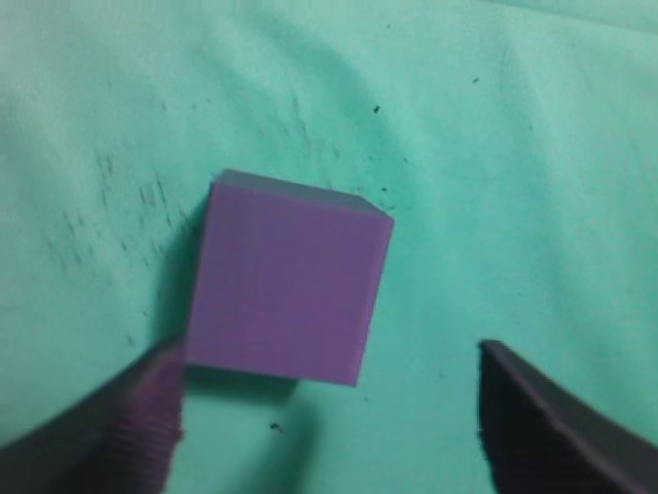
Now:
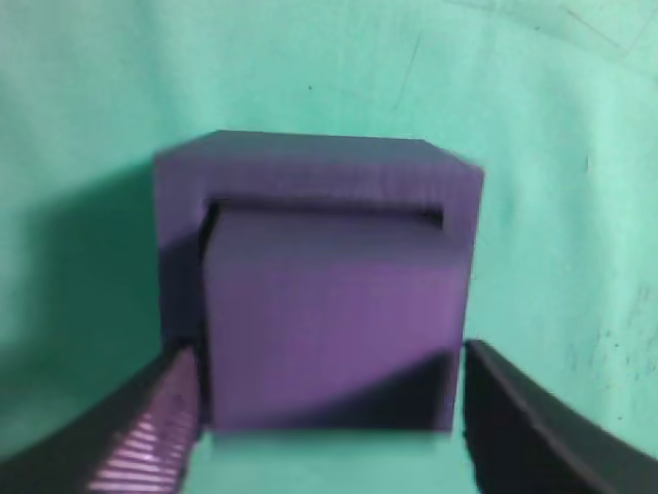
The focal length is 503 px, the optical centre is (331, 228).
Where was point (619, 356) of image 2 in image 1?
[112, 244]
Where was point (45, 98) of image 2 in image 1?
out of view
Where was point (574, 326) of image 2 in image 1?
[43, 224]
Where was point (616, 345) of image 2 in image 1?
[102, 232]
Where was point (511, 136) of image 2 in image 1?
out of view
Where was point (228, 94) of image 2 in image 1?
out of view
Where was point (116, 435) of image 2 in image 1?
on the gripper
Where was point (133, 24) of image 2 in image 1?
out of view
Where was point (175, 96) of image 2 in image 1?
out of view
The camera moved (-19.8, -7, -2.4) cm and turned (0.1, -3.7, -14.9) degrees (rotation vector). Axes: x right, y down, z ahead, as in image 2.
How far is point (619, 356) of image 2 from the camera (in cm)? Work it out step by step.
In image 1: (112, 244)
Lens distortion: small
Without the rotation = (112, 244) rotated by (-0.1, 3.7, 14.9) degrees = (152, 193)
Disparity in x = 152 − 619 = -467 px
Pixels from centre = 152 − 331 = -179 px
Depth = (focal length × move right − pixels from centre × move ahead) / disparity = (503 × (-19.8) − (-179) × (-2.4)) / (-467) = (-9959.4 − 429.6) / (-467) = -10389 / (-467) = 22.2 cm
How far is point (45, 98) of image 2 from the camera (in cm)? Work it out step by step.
In image 1: out of view, so can't triangulate
Depth by eye ≈ 20.2 cm
